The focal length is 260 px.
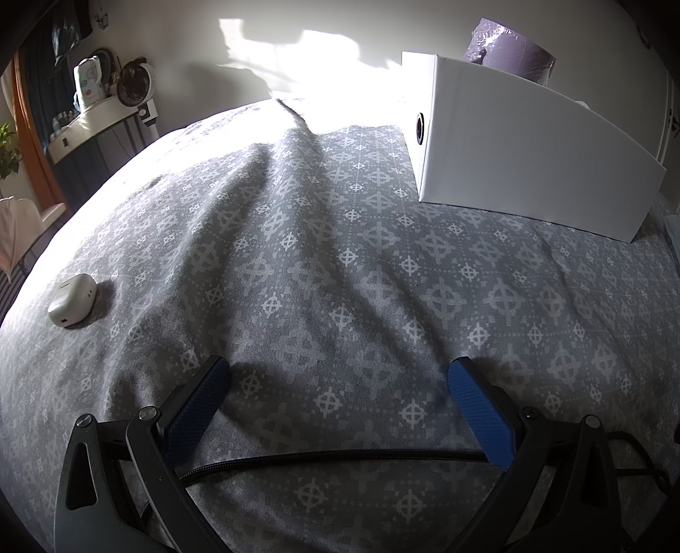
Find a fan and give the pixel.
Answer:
(131, 85)

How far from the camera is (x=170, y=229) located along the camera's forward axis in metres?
0.17

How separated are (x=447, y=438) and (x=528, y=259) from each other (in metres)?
0.12

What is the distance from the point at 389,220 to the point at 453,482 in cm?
14.2

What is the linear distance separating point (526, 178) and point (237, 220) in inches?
7.99

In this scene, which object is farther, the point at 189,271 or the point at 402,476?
the point at 189,271

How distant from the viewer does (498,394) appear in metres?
0.07

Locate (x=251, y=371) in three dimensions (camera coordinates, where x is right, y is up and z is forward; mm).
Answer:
(-36, -38, 104)

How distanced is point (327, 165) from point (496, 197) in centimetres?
13.8

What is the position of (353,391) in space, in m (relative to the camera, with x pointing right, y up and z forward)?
(0.007, -0.042, 0.096)

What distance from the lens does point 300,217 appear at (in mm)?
155

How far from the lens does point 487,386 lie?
72 millimetres

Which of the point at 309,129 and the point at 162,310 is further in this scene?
the point at 309,129

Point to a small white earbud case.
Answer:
(70, 300)

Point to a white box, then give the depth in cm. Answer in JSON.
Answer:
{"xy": [522, 144], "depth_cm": 11.4}

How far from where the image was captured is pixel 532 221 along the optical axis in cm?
15.1

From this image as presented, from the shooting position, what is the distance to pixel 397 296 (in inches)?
4.62

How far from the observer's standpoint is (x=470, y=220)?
0.497 ft

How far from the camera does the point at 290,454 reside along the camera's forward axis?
81mm

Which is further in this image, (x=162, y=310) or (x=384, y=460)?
(x=162, y=310)
